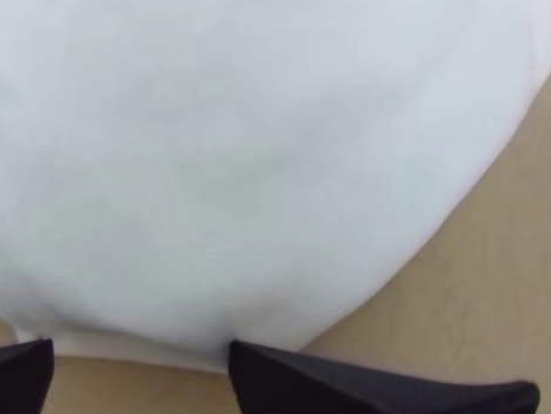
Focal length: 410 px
- Of pixel (x=301, y=44) and pixel (x=27, y=324), which one is farther from the camera?
[1] pixel (x=301, y=44)
[2] pixel (x=27, y=324)
- 1
- Find the real distance, not the image one, between pixel (x=437, y=24) and pixel (x=325, y=4).
[1] 6.8 centimetres
[2] 10.3 centimetres
- 1
- Give the 3D distance separating pixel (x=27, y=324) and pixel (x=193, y=303).
[1] 5.8 centimetres
[2] 3.3 centimetres
[3] 17.8 centimetres
[4] 10.2 centimetres
- 1
- Which one is closer to the lens, pixel (x=2, y=122) or pixel (x=437, y=24), in this image?
[1] pixel (x=437, y=24)
[2] pixel (x=2, y=122)
- 2
- Could you check if pixel (x=193, y=303) is closer to the camera than 7 centimetres?
[1] Yes
[2] No
- 2
- Please tell me the depth of pixel (x=153, y=138) as seen from the camera.
[1] 13.6 centimetres
[2] 6.9 centimetres
- 1
